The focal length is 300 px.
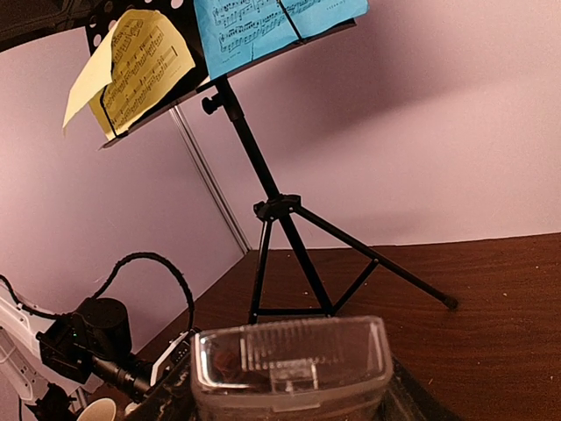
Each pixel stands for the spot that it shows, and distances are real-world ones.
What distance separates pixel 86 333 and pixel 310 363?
1.114 feet

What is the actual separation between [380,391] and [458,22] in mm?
544

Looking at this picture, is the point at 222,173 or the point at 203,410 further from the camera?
the point at 222,173

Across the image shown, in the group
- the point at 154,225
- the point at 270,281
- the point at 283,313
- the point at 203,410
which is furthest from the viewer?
the point at 154,225

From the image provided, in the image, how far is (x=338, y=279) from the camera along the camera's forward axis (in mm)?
640

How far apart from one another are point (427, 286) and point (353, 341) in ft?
1.36

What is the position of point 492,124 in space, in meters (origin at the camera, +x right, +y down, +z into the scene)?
(0.365, -0.147, 0.421)

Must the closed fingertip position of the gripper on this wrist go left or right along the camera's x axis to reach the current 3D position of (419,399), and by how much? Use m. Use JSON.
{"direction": "right", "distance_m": 0.032}

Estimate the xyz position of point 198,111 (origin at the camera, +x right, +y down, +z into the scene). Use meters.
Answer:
(-0.266, -0.299, 0.867)

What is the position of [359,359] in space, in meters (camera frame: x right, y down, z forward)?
(0.018, 0.036, 0.063)

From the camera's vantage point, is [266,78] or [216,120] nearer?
[266,78]

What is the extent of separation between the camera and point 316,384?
2.37 inches

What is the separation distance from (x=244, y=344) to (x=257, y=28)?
338 millimetres

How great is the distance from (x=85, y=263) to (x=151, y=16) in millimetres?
641

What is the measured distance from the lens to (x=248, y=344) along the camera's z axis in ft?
0.21

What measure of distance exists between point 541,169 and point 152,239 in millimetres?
963

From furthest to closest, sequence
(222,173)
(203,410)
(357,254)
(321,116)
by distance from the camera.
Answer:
(222,173) → (357,254) → (321,116) → (203,410)

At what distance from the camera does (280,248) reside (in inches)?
36.01

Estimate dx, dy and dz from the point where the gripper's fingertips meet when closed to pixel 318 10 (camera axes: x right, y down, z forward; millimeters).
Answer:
(33, -256, 165)

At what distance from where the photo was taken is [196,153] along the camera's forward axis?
943 mm

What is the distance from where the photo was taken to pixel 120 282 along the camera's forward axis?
731mm

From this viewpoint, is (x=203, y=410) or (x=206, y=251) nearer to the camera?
(x=203, y=410)

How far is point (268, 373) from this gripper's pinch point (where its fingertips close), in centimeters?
3.5

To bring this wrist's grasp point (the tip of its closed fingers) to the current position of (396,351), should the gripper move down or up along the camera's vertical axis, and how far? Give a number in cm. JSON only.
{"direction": "down", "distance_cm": 16.1}

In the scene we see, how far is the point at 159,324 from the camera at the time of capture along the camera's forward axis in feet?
2.59

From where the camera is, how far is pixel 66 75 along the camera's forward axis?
0.64 meters

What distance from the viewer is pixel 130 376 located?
288mm
